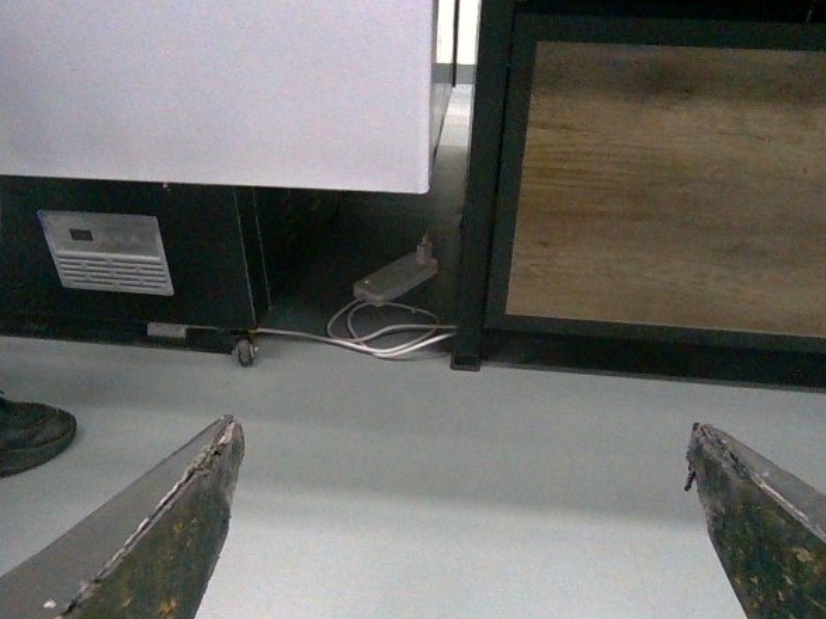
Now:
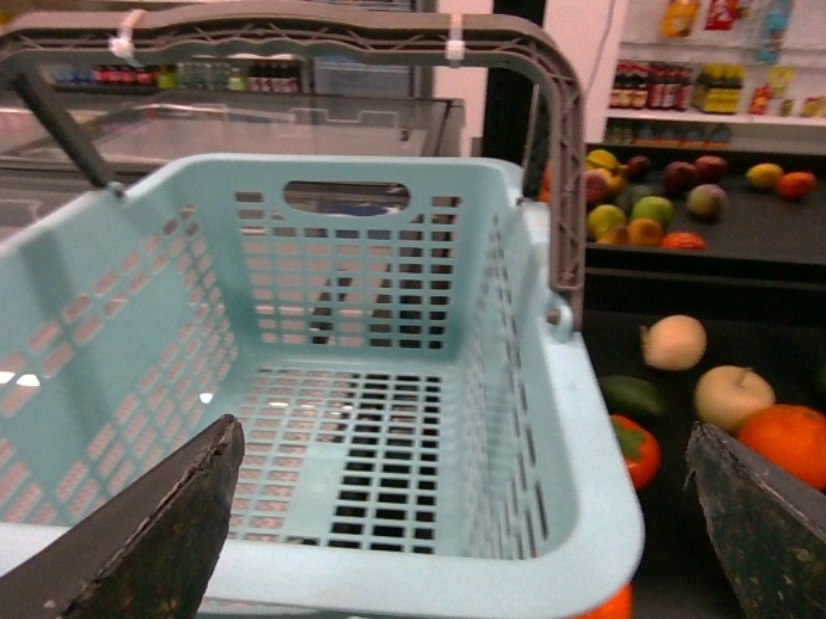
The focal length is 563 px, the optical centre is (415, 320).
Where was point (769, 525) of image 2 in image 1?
on the gripper
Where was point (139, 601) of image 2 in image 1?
on the gripper
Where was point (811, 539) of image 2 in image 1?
on the gripper
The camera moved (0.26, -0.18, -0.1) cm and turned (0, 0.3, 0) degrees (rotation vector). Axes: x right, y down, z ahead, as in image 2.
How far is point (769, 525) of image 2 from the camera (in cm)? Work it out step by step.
In image 1: it moves with the camera, so can't triangulate
Depth by eye ≈ 8.1 cm
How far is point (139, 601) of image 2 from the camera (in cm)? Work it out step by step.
In image 1: it moves with the camera, so can't triangulate
Depth by eye ≈ 7.0 cm
